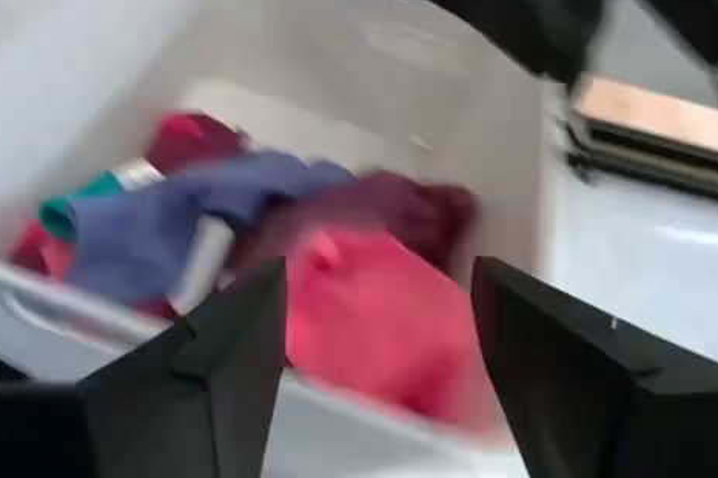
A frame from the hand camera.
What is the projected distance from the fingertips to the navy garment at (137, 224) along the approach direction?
Around 16.4 cm.

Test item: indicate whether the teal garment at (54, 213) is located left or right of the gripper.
Left.

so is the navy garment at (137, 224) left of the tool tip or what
Yes.

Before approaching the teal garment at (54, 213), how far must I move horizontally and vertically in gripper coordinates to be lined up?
Left 17.9 cm; down 5.8 cm.

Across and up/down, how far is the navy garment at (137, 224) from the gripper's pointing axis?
Left 12.0 cm; down 5.6 cm.

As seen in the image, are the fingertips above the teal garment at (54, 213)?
No.

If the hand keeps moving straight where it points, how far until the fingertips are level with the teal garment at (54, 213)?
Around 18.4 cm.

